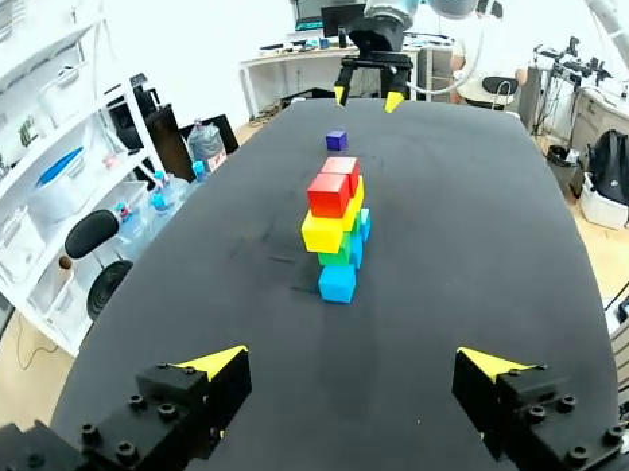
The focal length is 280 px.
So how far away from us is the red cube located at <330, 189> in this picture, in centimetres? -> 24.1 cm
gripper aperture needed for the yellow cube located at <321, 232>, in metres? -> 0.037 m
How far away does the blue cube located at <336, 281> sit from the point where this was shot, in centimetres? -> 28.2 cm
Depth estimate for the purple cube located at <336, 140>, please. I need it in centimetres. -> 51.8 cm
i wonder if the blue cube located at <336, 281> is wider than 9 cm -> no
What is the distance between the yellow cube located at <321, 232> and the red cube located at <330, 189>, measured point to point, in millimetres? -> 39 mm
